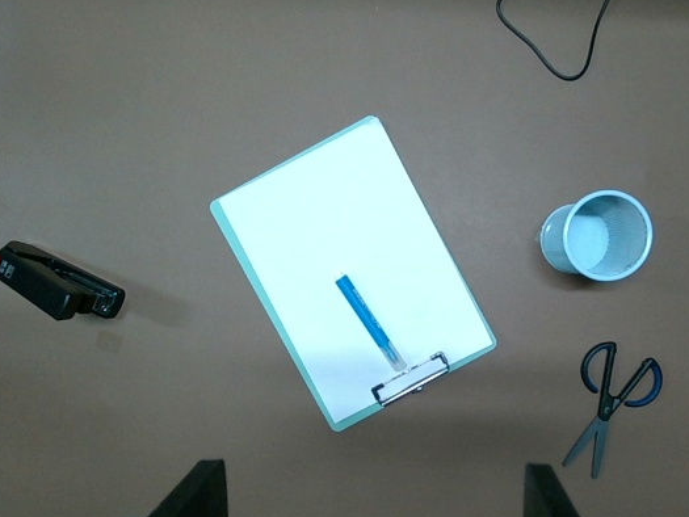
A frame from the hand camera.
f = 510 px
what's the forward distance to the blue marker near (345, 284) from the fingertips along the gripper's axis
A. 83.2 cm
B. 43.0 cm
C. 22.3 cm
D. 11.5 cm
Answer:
B.
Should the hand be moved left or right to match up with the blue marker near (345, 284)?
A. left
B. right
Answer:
A.
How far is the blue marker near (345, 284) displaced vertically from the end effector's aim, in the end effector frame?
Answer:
2.0 cm up
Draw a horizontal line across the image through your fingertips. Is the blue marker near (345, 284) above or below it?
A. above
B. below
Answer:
A.
